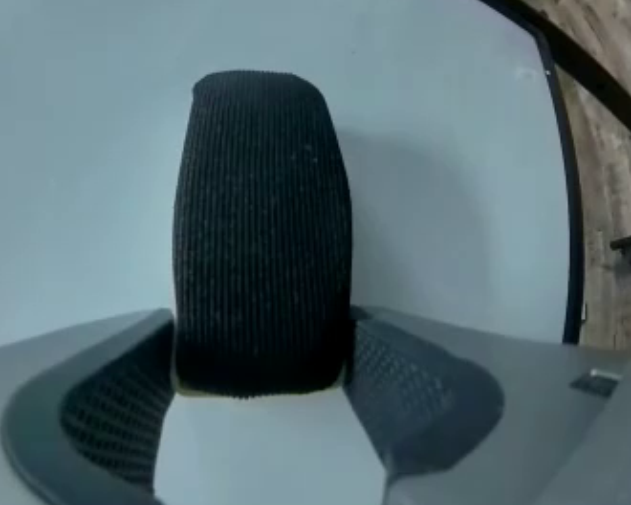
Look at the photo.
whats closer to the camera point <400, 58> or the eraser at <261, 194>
eraser at <261, 194>

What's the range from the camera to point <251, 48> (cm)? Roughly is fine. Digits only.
13

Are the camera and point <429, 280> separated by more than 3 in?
Yep.

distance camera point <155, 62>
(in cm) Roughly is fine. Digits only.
11

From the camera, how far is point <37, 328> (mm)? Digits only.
88

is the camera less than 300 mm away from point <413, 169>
Yep.

